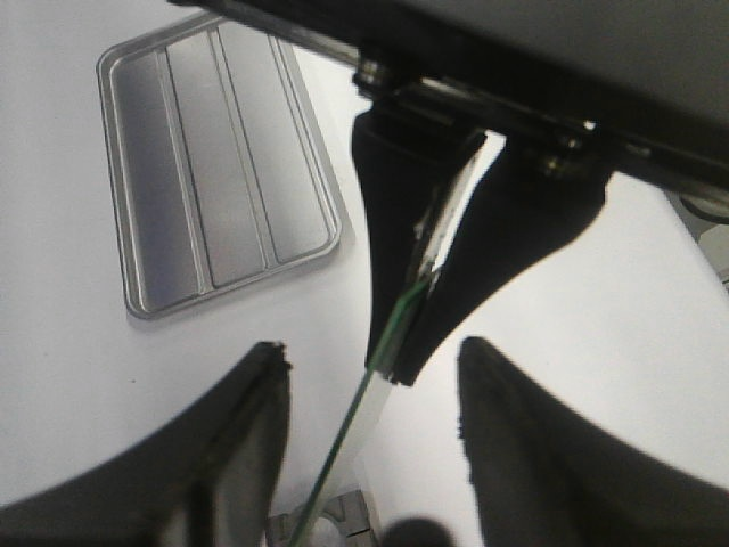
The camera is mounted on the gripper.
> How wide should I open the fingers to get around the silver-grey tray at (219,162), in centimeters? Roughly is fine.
15 centimeters
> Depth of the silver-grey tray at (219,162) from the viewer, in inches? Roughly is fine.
15 inches
